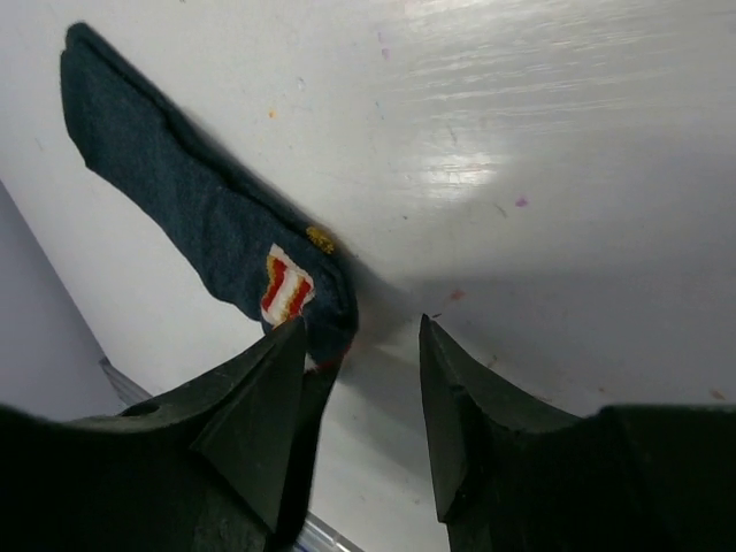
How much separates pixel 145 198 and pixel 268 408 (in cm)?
19.1

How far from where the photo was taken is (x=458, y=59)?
11.0 cm

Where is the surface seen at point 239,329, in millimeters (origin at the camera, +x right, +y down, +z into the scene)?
(-85, 35, 280)

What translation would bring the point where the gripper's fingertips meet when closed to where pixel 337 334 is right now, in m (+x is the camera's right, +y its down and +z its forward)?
(-0.010, 0.005, 0.027)

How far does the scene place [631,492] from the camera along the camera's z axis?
0.032m

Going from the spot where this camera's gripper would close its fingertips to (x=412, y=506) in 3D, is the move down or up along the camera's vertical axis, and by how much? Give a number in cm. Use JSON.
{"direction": "down", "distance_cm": 10.9}

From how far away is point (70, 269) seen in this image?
0.508 metres

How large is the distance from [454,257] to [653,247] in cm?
5.5

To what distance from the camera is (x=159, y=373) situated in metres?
0.478

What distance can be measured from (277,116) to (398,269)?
0.230 ft

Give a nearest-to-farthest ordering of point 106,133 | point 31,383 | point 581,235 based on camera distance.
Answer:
point 581,235 → point 106,133 → point 31,383

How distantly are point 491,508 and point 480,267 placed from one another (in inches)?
3.31

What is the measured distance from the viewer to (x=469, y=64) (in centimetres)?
10.9

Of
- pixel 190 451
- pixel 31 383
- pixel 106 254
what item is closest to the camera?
pixel 190 451

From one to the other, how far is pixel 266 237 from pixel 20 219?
55.0 cm

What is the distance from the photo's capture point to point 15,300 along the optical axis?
1.879 ft

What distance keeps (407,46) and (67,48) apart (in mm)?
211

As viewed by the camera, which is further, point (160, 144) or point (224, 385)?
point (160, 144)

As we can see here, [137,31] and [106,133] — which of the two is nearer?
[137,31]

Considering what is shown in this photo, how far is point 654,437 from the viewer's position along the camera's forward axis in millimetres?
32

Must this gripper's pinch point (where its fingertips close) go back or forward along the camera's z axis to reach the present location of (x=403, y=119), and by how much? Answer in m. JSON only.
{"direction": "back", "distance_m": 0.020}

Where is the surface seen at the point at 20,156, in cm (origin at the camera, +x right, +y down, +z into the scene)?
(-32.8, -10.7, 41.0)

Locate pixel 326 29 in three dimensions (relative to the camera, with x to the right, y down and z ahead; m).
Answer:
(-0.015, -0.071, 0.130)

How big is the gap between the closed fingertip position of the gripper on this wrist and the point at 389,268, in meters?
0.027

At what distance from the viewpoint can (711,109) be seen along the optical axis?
0.276 ft

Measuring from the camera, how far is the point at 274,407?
10.8 cm

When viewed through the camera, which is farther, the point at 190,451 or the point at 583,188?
the point at 583,188
